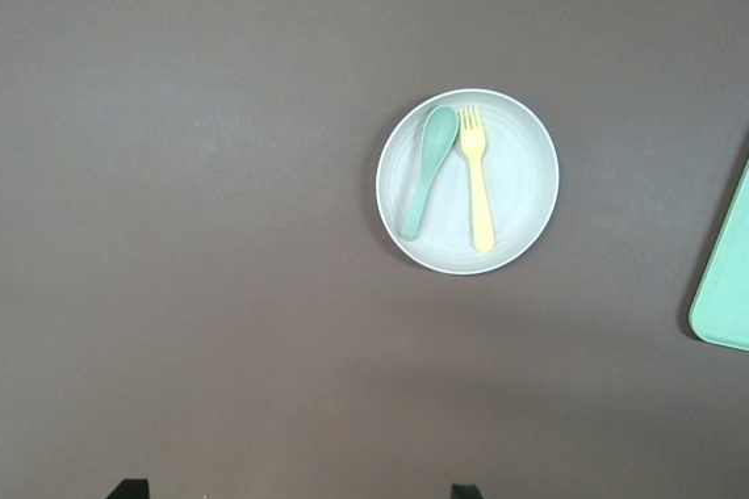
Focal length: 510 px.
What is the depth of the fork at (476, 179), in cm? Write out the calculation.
Physical size ≈ 15.8 cm
Opposite edges: (470, 108), (482, 251)
Apparent size = √((482 − 470)² + (251 − 108)²) = 144 px
Depth = focal length × physical size ÷ apparent size = 510 × 15.8 ÷ 144 = 56.0 cm
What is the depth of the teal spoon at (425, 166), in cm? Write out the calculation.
Physical size ≈ 14.5 cm
Opposite edges: (399, 233), (449, 107)
Apparent size = √((449 − 399)² + (233 − 107)²) = 136 px
Depth = focal length × physical size ÷ apparent size = 510 × 14.5 ÷ 136 = 54.4 cm
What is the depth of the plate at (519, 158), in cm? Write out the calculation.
Physical size ≈ 20.3 cm
Opposite edges: (467, 89), (467, 273)
Apparent size = 273 − 89 = 184 px
Depth = focal length × physical size ÷ apparent size = 510 × 20.3 ÷ 184 = 56.3 cm
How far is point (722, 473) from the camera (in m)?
0.642
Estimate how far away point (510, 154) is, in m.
0.573
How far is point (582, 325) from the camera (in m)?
0.612
